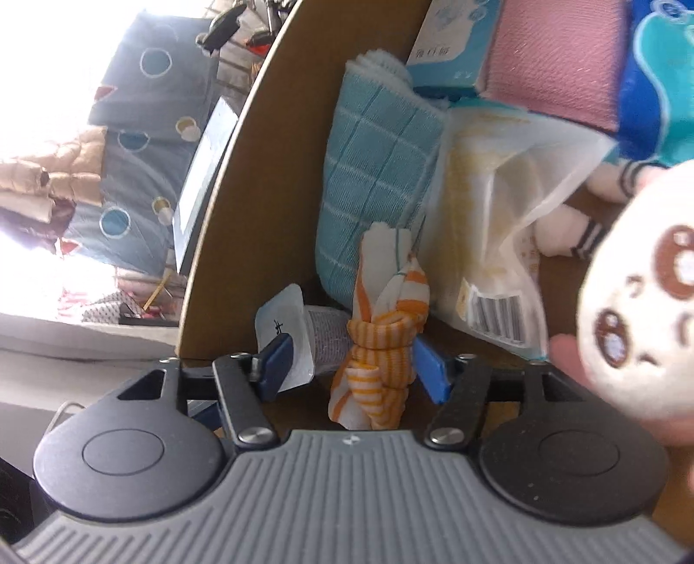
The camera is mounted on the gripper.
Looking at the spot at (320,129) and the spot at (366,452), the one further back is the spot at (320,129).
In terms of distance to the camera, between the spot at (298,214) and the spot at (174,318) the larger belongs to the spot at (174,318).
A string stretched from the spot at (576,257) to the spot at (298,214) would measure 0.168 m.
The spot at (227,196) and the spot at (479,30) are 0.187 m apart.
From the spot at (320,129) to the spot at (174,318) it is 2.322 m.
